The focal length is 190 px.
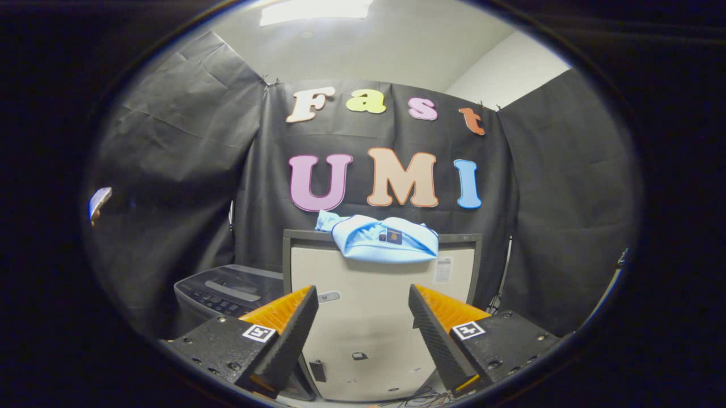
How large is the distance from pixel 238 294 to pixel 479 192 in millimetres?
1123

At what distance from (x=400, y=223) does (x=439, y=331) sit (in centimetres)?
25.9

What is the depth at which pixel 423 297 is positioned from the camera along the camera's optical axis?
120 mm

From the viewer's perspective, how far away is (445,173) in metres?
0.831

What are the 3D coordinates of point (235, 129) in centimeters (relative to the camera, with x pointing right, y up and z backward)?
(-65.6, 46.9, -66.4)

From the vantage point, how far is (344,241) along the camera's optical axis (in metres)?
0.273

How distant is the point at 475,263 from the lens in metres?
0.312

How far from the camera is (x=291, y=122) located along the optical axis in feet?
2.690

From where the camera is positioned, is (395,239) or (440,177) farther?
(440,177)

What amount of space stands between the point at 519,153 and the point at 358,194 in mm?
1003

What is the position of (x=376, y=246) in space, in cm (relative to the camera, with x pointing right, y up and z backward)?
(1.4, -5.9, -26.9)

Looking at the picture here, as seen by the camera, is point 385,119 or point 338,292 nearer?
point 338,292

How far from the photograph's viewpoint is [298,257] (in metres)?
0.297

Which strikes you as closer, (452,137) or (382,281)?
(382,281)

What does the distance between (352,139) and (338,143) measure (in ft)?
0.238

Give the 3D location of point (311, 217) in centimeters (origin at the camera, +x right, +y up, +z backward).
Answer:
(-25.1, -3.3, -80.5)

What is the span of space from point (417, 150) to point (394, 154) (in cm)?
12.6

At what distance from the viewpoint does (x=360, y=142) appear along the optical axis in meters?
0.826

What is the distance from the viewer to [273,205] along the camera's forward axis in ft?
2.610

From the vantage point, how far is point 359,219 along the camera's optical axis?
0.329 m

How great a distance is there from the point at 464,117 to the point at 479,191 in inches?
21.76
